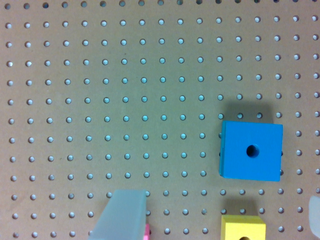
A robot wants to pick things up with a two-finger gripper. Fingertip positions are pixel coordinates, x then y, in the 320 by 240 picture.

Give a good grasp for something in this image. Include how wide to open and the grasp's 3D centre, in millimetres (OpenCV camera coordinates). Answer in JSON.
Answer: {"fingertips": [[213, 147], [283, 151]], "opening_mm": 90, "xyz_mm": [114, 39, 401]}

